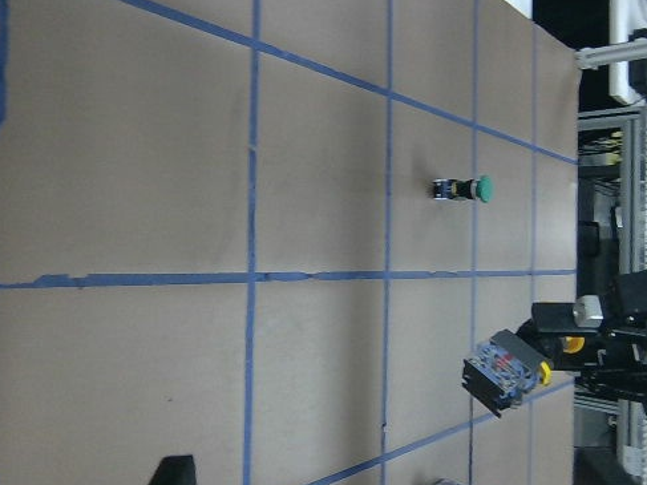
[request] Along the viewing direction, how far away is point (416,271)? Round it.
[reply] approximately 34 inches
[request] What's the 3D distance point (477,60) to point (590,296)? Round it.
[reply] approximately 26 inches
[request] Point (477,60) or point (566,355): which one is farther away from the camera?
[reply] point (477,60)
[request] Please tell me the depth of point (571,162) as seen from the camera. Round it.
[reply] approximately 52 inches
[request] Depth to point (369,166), please. Round it.
[reply] approximately 31 inches
[request] camera to point (623,332) distance pls
Round it.
[reply] approximately 16 inches
